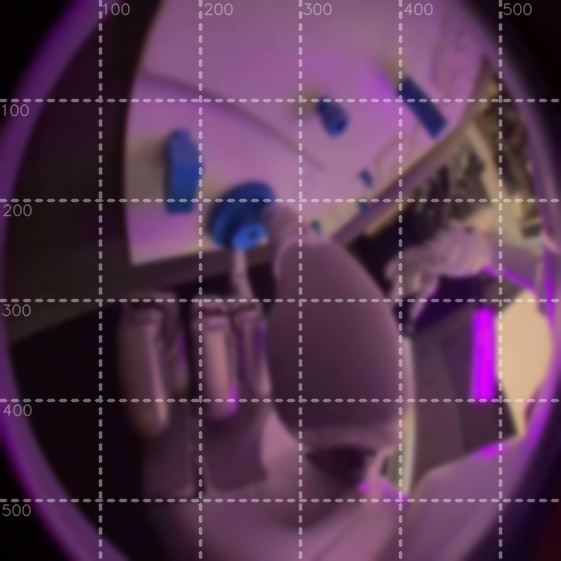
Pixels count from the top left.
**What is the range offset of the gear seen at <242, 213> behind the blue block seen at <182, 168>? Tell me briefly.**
Close to 6.4cm.

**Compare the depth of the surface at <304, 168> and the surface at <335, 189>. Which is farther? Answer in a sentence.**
The more distant is the surface at <335, 189>.

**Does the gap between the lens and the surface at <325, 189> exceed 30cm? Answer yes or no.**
No.

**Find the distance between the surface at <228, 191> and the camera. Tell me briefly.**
Somewhere near 10.3cm.

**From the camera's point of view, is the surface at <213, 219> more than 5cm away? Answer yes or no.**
Yes.

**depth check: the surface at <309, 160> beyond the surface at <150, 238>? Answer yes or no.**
Yes.

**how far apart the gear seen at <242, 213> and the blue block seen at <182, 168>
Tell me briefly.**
Around 6.5cm.

